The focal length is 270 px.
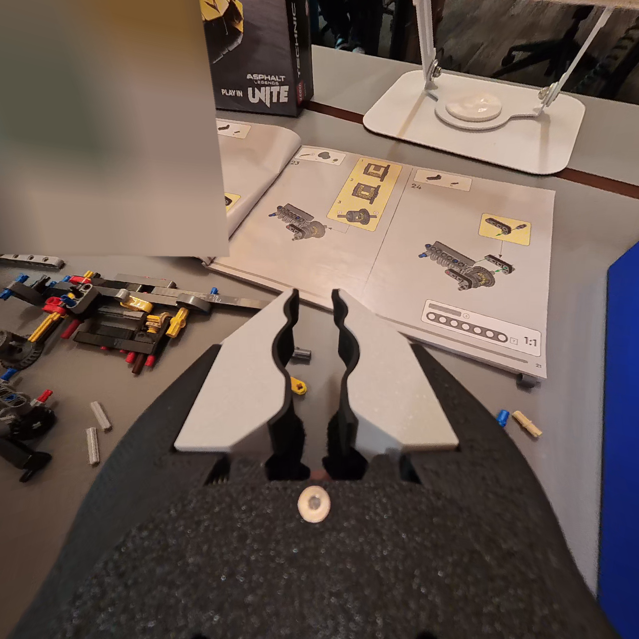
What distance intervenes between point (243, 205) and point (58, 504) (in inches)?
9.90

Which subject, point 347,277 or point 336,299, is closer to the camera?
point 336,299

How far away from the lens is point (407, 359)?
88mm

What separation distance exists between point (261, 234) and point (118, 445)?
214 mm

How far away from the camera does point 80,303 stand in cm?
19.8

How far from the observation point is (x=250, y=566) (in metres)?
0.042

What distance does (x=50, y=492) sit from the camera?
0.163 metres

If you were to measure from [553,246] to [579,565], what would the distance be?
0.218m

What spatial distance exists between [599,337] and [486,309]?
0.249ft

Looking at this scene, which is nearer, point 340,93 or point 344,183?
point 344,183

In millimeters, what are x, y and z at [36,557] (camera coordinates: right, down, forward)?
(-156, 132, 148)

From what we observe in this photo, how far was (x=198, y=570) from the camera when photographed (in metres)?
0.042

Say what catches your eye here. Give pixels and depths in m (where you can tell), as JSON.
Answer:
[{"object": "yellow connector", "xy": [298, 385]}, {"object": "blue bin", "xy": [622, 415], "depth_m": 0.152}]

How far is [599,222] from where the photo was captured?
23.7cm

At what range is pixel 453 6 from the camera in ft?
7.154

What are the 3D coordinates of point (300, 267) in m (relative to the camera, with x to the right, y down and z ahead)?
(-0.017, -0.044, 0.228)

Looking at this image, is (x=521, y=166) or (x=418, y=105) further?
(x=418, y=105)

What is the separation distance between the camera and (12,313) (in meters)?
0.228
